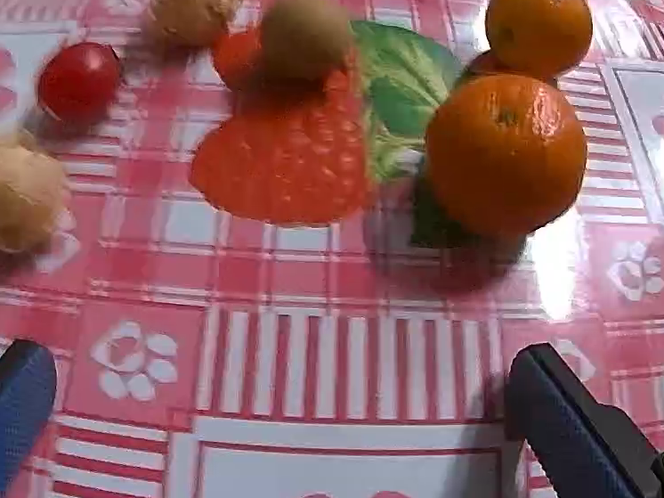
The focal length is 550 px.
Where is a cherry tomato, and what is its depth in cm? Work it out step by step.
Pixel: (78, 81)
Opposite edges: (51, 117), (108, 44)
Apparent size = sqrt((108 - 51)^2 + (117 - 44)^2) = 93 px
Real size ≈ 2.5 cm
Depth = focal length * real size / apparent size = 550 * 2.5 / 93 = 14.8 cm
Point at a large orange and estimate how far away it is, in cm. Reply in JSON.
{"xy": [505, 156], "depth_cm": 11.1}
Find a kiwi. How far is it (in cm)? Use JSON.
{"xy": [304, 40], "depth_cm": 14.4}
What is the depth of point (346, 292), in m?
0.125
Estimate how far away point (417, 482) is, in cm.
10.1
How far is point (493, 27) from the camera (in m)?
0.153
